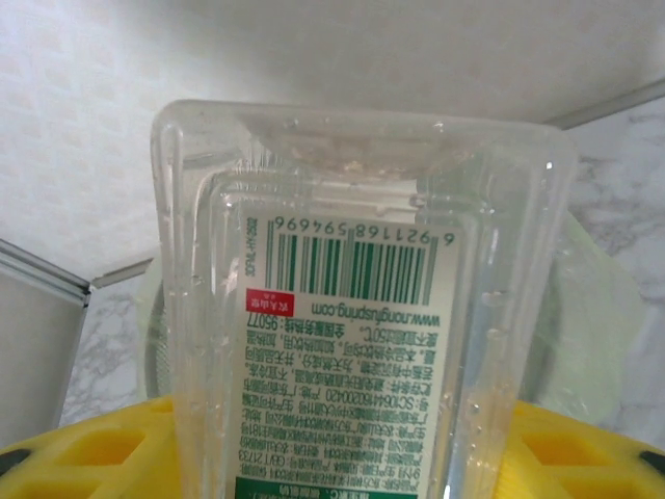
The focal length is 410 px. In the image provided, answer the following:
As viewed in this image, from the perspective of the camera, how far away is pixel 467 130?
0.202 feet

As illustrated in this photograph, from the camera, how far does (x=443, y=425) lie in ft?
0.215

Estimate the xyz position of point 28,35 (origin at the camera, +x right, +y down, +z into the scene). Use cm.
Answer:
(-31.3, -22.4, 41.8)

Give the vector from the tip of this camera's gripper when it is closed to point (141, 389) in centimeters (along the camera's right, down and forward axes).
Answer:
(-12.5, 5.3, 17.2)

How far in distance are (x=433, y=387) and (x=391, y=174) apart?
0.034 meters

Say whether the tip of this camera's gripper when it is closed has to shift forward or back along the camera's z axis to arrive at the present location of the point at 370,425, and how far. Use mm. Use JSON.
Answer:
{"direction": "back", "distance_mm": 28}

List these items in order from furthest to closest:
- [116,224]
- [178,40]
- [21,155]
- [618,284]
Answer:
[116,224] > [21,155] > [178,40] > [618,284]

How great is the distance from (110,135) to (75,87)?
7.4cm

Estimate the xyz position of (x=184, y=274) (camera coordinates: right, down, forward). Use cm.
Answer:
(-2.4, 0.4, 6.5)

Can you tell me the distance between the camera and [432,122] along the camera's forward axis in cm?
6.1

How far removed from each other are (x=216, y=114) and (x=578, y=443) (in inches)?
3.16

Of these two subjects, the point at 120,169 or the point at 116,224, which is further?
the point at 116,224

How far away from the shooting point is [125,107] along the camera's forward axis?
500 mm

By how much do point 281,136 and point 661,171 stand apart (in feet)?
1.904

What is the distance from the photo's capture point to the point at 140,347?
0.280m

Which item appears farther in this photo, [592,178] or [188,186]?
[592,178]

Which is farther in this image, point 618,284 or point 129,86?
point 129,86

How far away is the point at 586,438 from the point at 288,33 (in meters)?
0.472

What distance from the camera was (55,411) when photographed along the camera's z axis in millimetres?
739

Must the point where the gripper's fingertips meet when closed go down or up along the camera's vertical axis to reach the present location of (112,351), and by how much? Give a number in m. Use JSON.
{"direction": "down", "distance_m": 0.133}

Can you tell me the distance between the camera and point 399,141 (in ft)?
0.201

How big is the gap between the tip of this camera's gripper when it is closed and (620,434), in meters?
0.415

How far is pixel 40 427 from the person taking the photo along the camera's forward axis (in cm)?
70.6

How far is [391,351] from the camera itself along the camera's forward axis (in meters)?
0.064

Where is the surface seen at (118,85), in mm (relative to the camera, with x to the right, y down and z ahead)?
(-250, -196, 475)

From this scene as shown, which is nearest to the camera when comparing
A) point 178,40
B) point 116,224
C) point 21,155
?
point 178,40

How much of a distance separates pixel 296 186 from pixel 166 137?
0.85 inches
